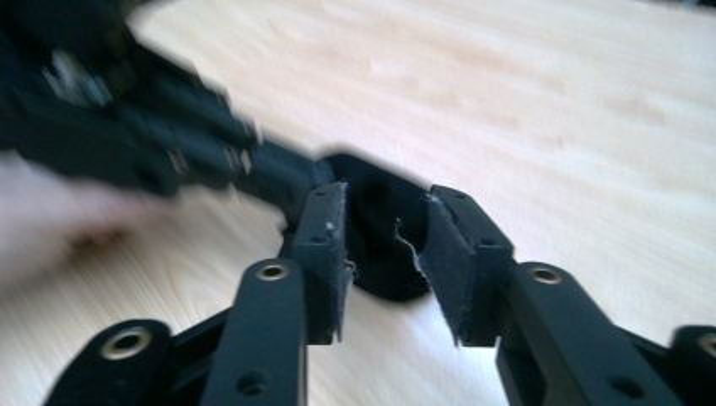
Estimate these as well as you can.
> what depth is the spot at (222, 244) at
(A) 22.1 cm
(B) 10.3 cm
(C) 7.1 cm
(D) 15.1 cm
A
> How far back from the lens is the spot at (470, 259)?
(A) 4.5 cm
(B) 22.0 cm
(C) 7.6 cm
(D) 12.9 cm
C
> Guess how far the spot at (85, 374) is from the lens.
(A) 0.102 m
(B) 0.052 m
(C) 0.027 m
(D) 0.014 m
B
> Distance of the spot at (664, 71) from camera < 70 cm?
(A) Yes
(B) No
A
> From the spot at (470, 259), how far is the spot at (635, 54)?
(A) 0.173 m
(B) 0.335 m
B
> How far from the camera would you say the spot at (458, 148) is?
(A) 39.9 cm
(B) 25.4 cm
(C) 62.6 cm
B
